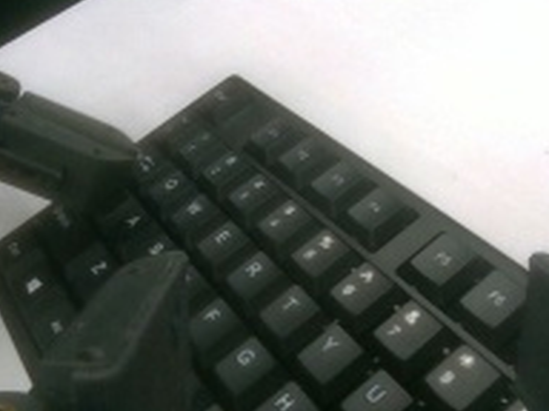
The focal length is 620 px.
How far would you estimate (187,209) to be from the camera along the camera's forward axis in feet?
0.707

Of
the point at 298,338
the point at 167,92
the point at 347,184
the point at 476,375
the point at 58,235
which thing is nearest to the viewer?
the point at 476,375

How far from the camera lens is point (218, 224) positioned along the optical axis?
20.7 centimetres

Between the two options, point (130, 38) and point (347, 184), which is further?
point (130, 38)

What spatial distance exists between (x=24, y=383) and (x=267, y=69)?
17.2cm

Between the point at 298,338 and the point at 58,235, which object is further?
the point at 58,235

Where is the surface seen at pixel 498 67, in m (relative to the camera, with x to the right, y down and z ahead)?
(0.091, -0.056, 0.253)

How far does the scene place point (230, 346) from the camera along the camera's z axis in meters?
0.173

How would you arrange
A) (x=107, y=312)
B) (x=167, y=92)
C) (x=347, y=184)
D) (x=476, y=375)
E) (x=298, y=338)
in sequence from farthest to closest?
1. (x=167, y=92)
2. (x=347, y=184)
3. (x=298, y=338)
4. (x=476, y=375)
5. (x=107, y=312)

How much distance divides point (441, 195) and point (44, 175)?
0.435 feet

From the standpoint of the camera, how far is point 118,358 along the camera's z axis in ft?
0.223

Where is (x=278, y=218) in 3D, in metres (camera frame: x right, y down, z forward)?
(0.001, 0.004, 0.199)

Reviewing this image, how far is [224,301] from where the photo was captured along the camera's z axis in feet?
0.625

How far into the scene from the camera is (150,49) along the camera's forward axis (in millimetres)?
342

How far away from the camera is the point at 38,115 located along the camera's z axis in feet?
0.683

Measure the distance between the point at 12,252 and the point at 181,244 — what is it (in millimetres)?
67

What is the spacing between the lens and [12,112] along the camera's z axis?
8.00 inches

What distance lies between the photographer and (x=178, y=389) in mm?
89

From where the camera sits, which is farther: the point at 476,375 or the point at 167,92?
the point at 167,92

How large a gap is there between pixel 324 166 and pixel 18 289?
4.50 inches

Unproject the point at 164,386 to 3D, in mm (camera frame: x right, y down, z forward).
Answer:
(-15, 25, 83)

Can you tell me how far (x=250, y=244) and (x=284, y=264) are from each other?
0.014 metres

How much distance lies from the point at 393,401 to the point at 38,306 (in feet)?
0.408
